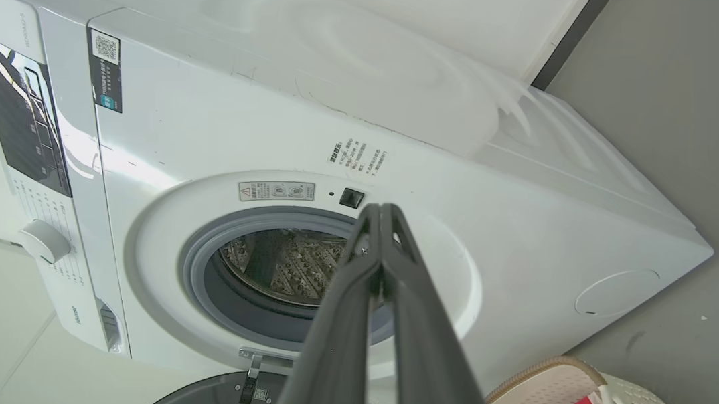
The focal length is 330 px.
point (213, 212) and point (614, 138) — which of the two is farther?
point (614, 138)

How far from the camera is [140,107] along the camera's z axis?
288 mm

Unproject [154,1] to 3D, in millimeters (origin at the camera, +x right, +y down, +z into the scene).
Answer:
(-191, -188, 307)

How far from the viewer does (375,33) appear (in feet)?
1.825

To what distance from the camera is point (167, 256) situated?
444 mm

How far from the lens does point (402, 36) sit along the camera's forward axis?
632mm

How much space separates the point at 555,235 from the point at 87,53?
18.83 inches

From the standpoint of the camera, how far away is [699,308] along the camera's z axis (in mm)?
410

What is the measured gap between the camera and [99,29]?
0.249 m

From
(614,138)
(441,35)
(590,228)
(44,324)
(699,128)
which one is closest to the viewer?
(590,228)

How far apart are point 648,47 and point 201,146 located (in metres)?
0.789

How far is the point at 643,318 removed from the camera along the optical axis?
0.477 m

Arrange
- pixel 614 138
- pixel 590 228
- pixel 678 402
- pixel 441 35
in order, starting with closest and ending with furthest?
pixel 590 228 → pixel 678 402 → pixel 614 138 → pixel 441 35

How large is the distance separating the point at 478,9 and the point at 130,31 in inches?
29.26

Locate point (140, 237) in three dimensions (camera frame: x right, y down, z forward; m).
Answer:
(-0.269, 0.044, 0.417)

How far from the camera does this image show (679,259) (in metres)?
0.395

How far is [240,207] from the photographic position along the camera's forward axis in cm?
38.2

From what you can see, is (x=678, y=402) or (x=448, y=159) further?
(x=678, y=402)

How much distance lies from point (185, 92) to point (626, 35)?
83.3cm

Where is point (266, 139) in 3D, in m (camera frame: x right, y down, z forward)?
(-0.083, -0.057, 0.301)

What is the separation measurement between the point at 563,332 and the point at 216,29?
0.621m

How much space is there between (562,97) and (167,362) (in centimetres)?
103.2

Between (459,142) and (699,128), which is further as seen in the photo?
(699,128)
